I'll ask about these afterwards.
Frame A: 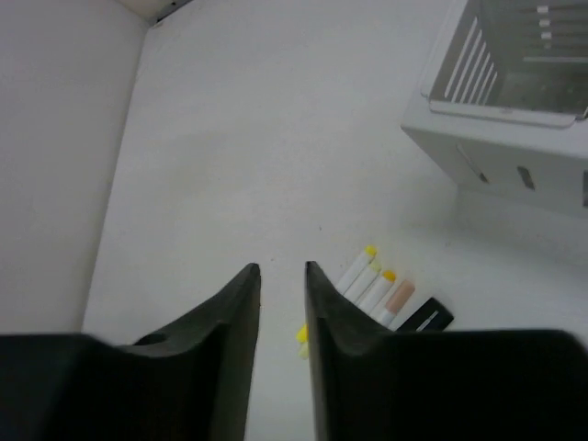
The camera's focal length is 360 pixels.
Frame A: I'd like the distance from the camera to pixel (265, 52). 51.3 centimeters
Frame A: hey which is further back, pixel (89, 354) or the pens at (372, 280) The pens at (372, 280)
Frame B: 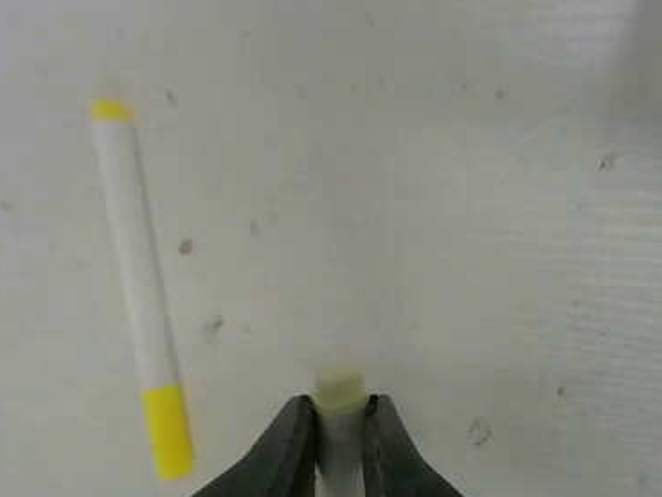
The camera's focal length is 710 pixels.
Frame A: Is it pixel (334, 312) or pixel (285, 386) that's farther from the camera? Pixel (285, 386)
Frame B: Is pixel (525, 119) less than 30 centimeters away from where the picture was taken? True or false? True
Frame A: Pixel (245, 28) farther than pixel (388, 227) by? 21.3 centimeters
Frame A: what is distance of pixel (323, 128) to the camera 41.7 centimeters
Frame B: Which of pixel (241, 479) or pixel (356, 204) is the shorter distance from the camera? Pixel (241, 479)
